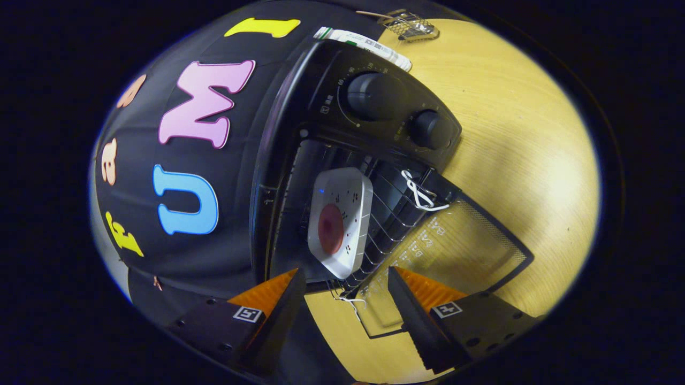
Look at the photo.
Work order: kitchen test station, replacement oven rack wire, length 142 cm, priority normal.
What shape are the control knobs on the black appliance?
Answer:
The knobs are round.
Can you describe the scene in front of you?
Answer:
A black toaster oven with its door open sits by a light wood-grain surface, and a white item with a reddish round patch is on its rack. Colourful cut-out letters are on a black surface to the left. Two dark gripper fingers with orange parts reach in from the bottom.
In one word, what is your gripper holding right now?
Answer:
Nothing
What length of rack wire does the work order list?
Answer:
142 cm
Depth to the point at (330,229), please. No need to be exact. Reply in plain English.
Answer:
0.24m from the camera.
